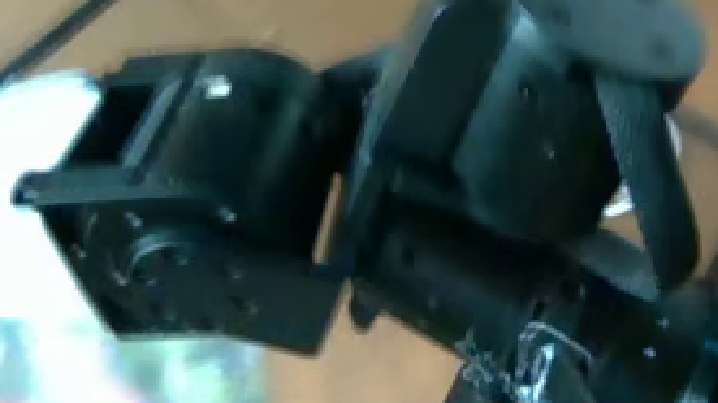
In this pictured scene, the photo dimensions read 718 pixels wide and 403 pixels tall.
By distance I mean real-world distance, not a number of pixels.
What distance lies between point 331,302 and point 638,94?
95 mm

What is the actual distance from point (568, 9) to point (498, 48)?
0.062 feet

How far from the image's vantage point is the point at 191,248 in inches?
8.56

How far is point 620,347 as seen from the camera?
0.737 feet

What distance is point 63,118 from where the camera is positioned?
242 millimetres

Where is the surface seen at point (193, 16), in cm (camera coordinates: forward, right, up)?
(91.7, -17.2, 19.7)

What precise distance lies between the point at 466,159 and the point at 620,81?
43 millimetres

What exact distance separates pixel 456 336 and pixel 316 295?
0.145 ft

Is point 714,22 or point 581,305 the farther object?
point 714,22

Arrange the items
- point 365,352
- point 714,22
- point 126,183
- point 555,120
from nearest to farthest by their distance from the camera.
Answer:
point 555,120 < point 126,183 < point 714,22 < point 365,352

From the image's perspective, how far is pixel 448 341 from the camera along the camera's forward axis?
0.24 metres

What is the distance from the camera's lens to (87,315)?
24.7 cm

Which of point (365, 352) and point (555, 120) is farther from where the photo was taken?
point (365, 352)

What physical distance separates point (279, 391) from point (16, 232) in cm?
60.0

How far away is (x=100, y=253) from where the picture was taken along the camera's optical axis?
0.750 feet

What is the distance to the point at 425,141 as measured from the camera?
20.6 cm

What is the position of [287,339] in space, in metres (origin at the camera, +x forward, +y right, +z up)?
(0.239, -0.018, -0.037)

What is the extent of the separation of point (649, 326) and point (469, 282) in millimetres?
50

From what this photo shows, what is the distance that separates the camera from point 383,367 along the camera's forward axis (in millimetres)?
715

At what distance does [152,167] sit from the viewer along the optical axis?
221 mm

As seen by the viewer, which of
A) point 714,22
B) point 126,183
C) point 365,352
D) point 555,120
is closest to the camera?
point 555,120

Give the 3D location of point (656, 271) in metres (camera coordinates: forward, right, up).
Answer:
(0.217, 0.079, -0.019)

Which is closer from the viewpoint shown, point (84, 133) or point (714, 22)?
point (84, 133)
